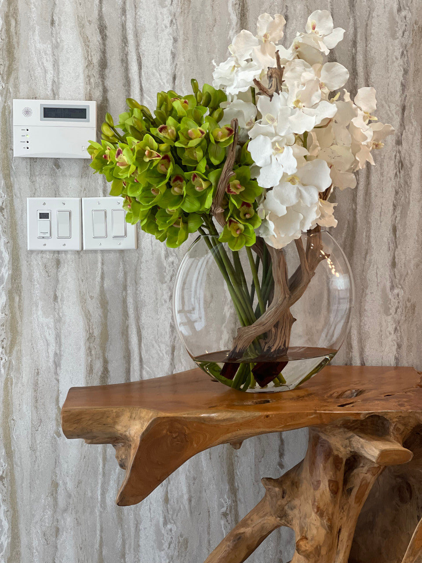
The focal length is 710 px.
the white vanda orchid at pixel (297, 122) camera distance (meters): 1.16
the white light switch plate at pixel (106, 224) camera distance (meters): 1.61
the glass moon vase at pixel (263, 310) camera distance (meters): 1.31
the green flower cluster at pixel (177, 167) camera distance (meters): 1.21
the green stem bundle at pixel (242, 293) camera distance (meters): 1.32
max dimension of the green stem bundle at pixel (242, 293) (meters): 0.33
